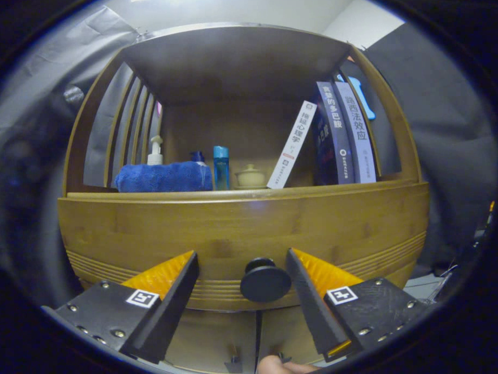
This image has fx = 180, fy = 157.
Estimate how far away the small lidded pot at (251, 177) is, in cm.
44.4
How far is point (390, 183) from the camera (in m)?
0.17
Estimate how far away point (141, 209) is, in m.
0.15
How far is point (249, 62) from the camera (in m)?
0.36
